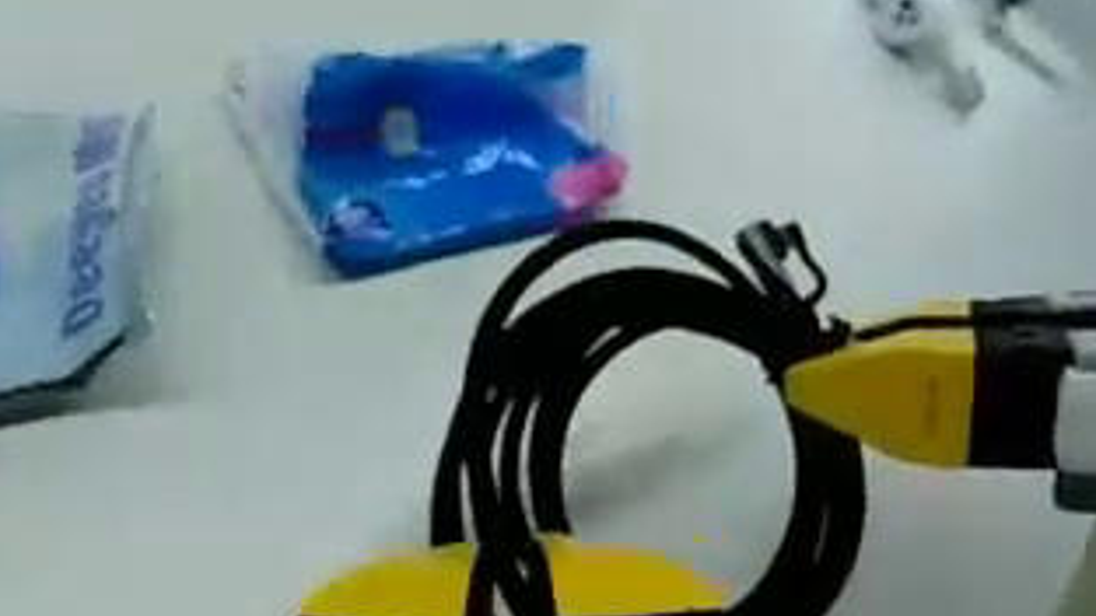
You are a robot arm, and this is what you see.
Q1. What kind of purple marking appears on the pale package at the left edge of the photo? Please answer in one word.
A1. Lettering

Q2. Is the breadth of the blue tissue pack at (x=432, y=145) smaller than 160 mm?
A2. Yes.

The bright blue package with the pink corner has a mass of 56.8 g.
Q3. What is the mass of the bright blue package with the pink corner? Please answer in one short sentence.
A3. The mass of the bright blue package is 56.8 g.

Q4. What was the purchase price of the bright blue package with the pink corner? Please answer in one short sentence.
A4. The price of the package cannot be determined from the photo.

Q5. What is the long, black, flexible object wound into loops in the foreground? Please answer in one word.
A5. Cable

